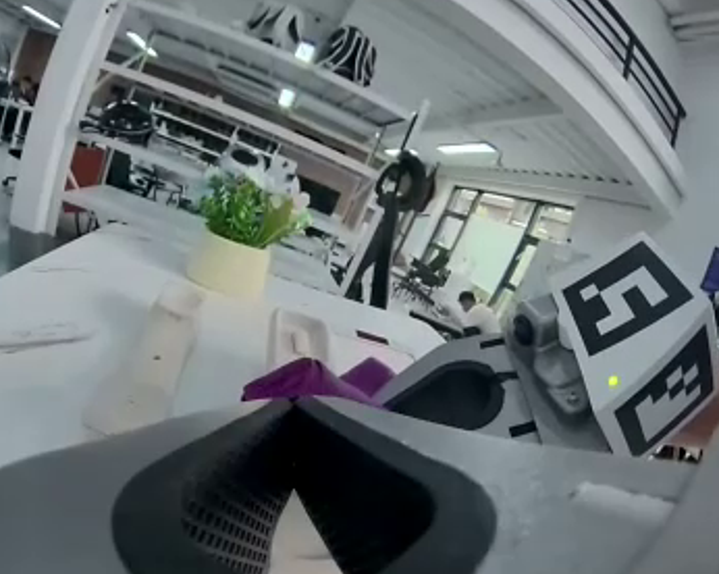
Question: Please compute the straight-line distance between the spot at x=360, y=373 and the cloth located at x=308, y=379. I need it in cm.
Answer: 7.0 centimetres or so.

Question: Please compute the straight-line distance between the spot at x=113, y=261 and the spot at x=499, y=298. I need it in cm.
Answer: 485.6 centimetres or so.

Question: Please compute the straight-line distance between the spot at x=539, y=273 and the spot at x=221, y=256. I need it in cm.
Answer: 411.0 centimetres or so.

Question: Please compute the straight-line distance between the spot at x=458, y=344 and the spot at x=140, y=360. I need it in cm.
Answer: 23.4 centimetres or so.

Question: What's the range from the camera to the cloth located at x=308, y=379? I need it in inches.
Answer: 7.2 inches or so.

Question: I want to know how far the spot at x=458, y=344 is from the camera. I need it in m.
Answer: It's roughly 0.218 metres from the lens.

